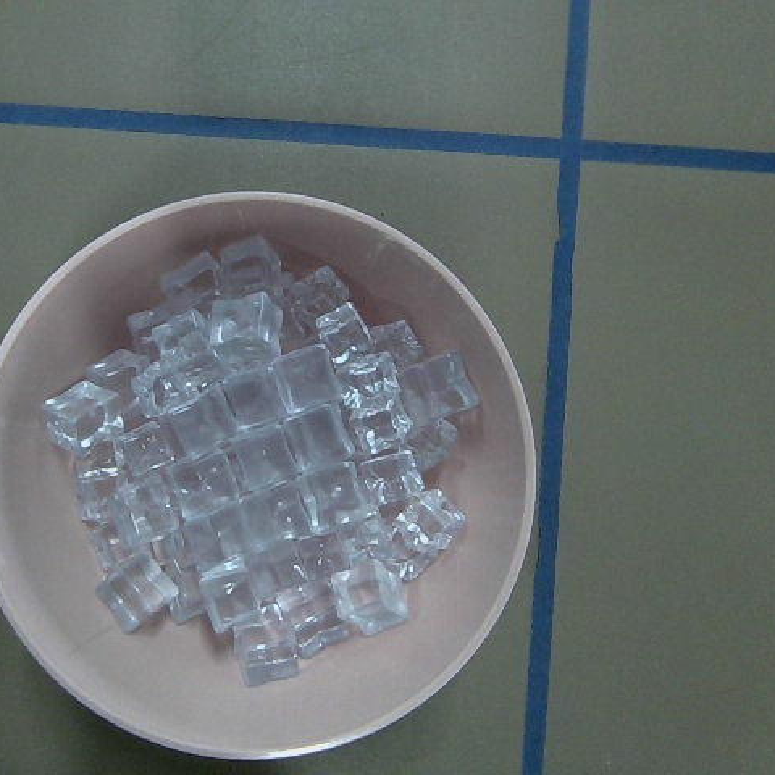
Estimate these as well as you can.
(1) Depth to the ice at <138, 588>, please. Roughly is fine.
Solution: 32 cm, roughly.
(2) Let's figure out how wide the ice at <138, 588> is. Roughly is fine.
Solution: About 3 cm.
